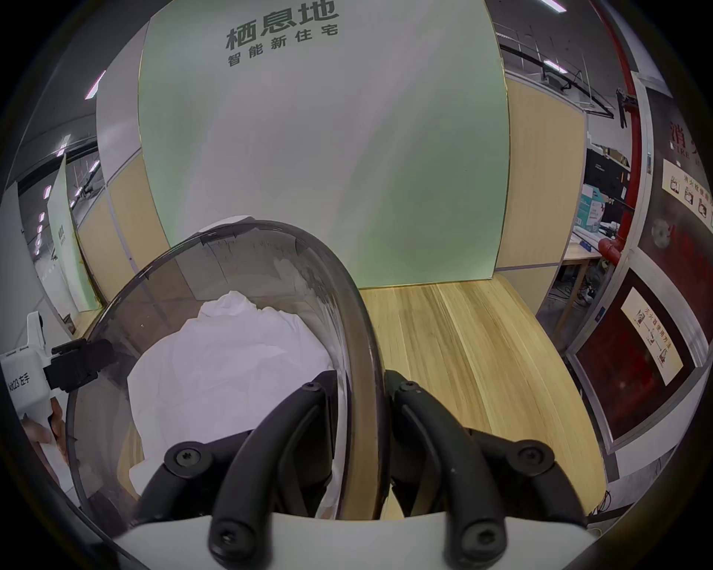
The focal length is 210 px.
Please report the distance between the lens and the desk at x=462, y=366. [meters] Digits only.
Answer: 0.407
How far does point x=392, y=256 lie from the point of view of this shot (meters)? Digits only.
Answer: 0.600
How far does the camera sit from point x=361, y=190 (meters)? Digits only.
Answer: 0.496
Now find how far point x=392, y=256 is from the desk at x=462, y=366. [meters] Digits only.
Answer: 0.352
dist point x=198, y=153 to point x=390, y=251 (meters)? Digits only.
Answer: 0.642
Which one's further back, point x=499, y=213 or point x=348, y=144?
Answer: point x=499, y=213
